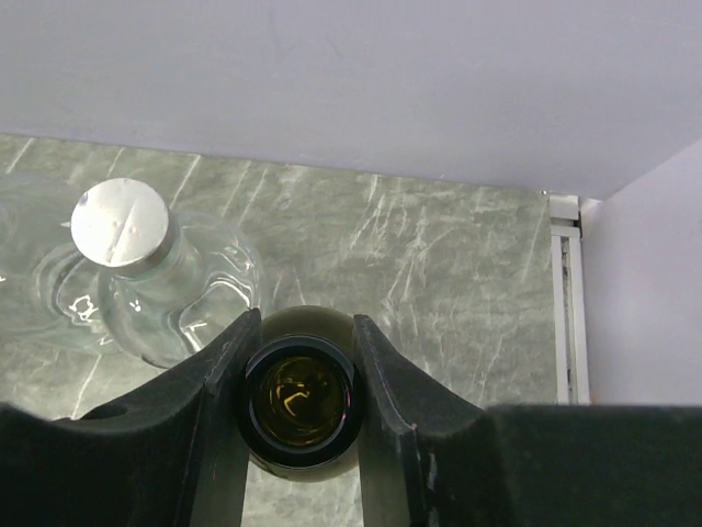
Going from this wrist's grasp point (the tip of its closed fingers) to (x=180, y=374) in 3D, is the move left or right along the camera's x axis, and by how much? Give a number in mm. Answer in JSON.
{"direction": "left", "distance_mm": 19}

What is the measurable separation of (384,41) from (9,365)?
36.7cm

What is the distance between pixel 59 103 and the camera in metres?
0.370

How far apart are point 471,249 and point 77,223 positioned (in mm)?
339

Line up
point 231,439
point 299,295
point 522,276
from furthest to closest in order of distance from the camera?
point 522,276 > point 299,295 > point 231,439

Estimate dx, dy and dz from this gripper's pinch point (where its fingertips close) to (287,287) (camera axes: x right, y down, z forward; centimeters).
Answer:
(-4.0, 0.2, 25.2)

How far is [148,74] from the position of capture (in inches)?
13.05

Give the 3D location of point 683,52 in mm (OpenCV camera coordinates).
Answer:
(192, -122, 283)

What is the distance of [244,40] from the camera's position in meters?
0.298

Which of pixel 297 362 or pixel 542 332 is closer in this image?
pixel 297 362

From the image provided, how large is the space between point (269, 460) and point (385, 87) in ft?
0.948

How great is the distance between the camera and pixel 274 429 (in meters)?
0.103

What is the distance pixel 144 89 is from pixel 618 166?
385 millimetres

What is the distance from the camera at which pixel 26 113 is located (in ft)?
1.256

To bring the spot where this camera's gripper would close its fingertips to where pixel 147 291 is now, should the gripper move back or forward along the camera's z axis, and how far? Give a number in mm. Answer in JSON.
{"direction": "forward", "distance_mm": 43}

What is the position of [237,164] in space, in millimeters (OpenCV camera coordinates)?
(-103, -90, 425)

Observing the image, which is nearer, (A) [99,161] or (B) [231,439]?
(B) [231,439]

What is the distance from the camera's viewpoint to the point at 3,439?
0.031 metres

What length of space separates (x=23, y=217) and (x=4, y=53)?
0.174 m

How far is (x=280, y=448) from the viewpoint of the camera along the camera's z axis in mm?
101

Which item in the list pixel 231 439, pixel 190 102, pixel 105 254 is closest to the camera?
pixel 231 439

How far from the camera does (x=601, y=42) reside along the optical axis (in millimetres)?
280

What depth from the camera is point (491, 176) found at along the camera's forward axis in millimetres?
441

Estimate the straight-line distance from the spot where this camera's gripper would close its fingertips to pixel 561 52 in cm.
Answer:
24.6

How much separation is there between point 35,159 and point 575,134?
45.2 cm

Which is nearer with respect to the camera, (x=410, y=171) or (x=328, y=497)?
(x=328, y=497)

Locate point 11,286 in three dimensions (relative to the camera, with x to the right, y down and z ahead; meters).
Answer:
(-0.178, 0.012, 0.238)
